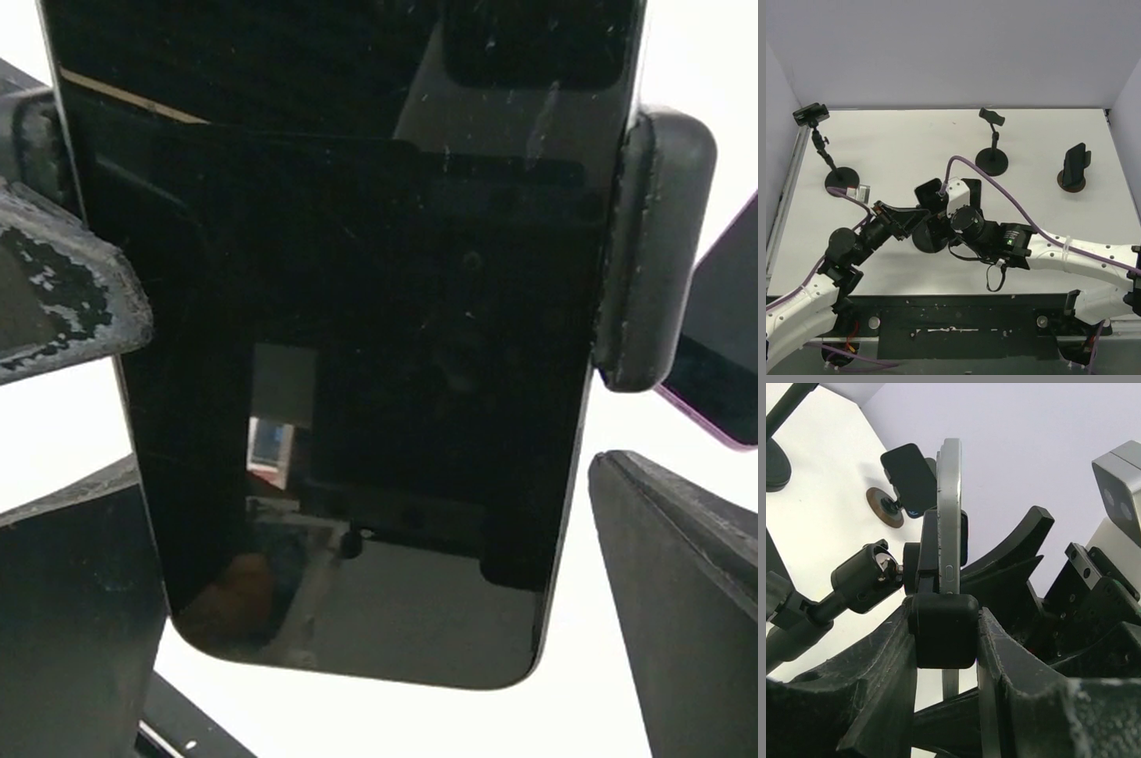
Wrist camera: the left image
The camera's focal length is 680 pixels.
### Is the gap between the fingertips and the phone seen at (356, 316) smaller than 30mm? Write 1 for yes and 0 for no.
0

